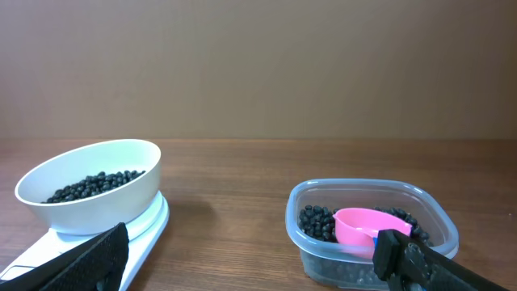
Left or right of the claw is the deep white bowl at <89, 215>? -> left
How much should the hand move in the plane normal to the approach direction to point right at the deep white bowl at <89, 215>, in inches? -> left by 7.3 in and down by 4.6 in
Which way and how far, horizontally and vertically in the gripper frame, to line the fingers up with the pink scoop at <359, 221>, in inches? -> right by 4.7 in and down by 5.3 in
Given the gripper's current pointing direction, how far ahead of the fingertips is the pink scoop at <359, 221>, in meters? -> approx. 0.165 m
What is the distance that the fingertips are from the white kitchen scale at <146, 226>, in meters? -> approx. 0.287 m
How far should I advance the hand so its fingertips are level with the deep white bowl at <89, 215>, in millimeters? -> approx. 155 mm
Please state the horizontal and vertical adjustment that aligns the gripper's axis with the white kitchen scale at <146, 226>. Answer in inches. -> left by 5.6 in and down by 6.4 in
